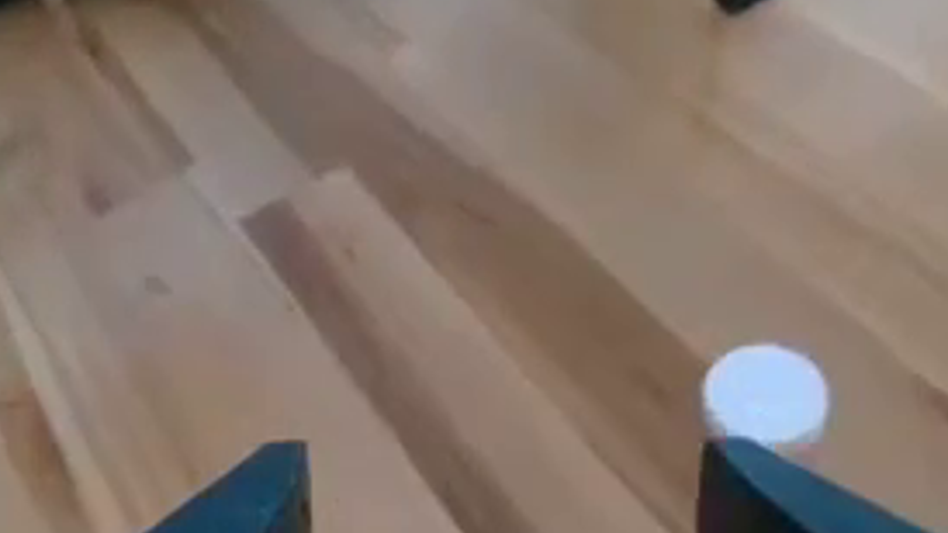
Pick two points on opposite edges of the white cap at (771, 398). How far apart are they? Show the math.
Actual size ≈ 2.6 cm
Opposite edges: (704, 398), (828, 398)
Size in the image = 828 - 704 = 124 px
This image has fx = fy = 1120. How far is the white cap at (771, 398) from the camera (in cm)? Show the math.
Depth = focal length × actual size / size in the image = 1120 × 2.6 / 124 = 23.5 cm
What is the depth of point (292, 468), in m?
0.099
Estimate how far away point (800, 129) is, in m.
0.386
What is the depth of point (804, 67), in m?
0.408
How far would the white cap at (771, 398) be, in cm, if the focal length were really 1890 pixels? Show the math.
Depth = focal length × actual size / size in the image = 1890 × 2.6 / 124 = 39.6 cm
